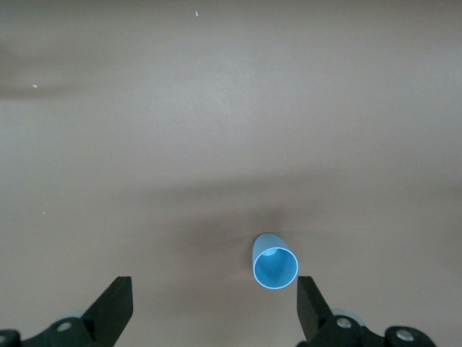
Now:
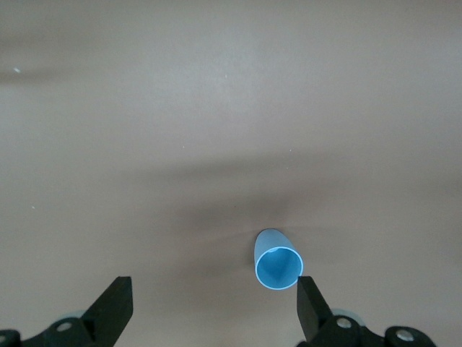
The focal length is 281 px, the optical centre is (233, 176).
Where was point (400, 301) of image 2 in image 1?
[393, 304]
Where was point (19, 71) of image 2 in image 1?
[37, 86]
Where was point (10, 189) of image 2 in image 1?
[22, 195]
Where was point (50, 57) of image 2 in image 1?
[64, 74]
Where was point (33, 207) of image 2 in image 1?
[43, 212]
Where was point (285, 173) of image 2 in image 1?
[281, 179]
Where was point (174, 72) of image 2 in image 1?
[177, 87]
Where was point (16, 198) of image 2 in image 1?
[27, 204]
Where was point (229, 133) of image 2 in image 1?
[228, 142]
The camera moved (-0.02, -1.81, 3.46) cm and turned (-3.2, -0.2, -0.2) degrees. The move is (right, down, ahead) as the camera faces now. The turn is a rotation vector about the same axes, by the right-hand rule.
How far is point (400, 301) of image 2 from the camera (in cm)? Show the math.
In image 1: (393, 304)
Lens distortion: small
With the camera's turn undone = (393, 304) rotated by (3.2, 0.2, 0.2) degrees = (390, 286)
Shift in y = 286 - 301 = -15 px
Pixels from centre = 286 - 176 = 110 px
Depth = (focal length * move down - pixels from centre * move ahead) / shift = (281 * (-1.81) - 110 * 3.46) / (-15) = (-508.61 - 380.6) / (-15) = -889.21 / (-15) = 59.3 cm
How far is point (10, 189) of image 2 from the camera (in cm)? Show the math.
In image 1: (22, 195)
Lens distortion: small
With the camera's turn undone = (22, 195) rotated by (3.2, 0.2, 0.2) degrees = (24, 179)
Shift in x = 24 - 10 = 14 px
Pixels from centre = 24 - 233 = -209 px
Depth = (focal length * move right - pixels from centre * move ahead) / shift = (281 * (-0.02) - (-209) * 3.46) / 14 = (-5.62 - (-723.14)) / 14 = 717.52 / 14 = 51.3 cm
